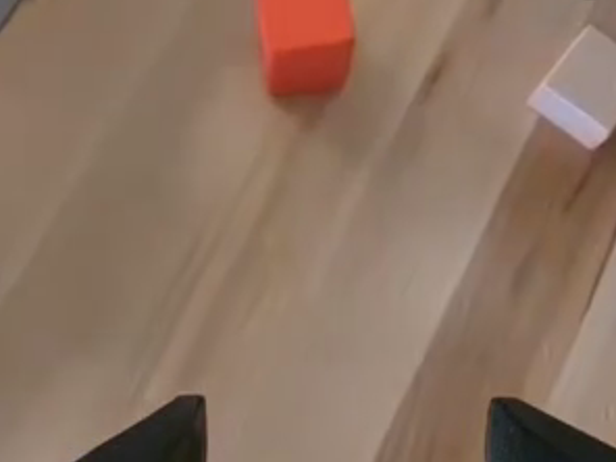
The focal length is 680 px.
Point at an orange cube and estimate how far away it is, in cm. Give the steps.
Position in the image: (306, 30)
Edges: (262, 34), (353, 25)
Size in pixels = sqrt((353 - 262)^2 + (34 - 25)^2) = 91 px
True size: about 3.0 cm
Depth = focal length * true size / size in pixels = 680 * 3.0 / 91 = 22.4 cm
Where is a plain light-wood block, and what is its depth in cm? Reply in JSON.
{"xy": [589, 90], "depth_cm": 23.6}
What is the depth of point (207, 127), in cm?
24.4
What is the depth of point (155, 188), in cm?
23.9
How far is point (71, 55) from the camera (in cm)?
24.8
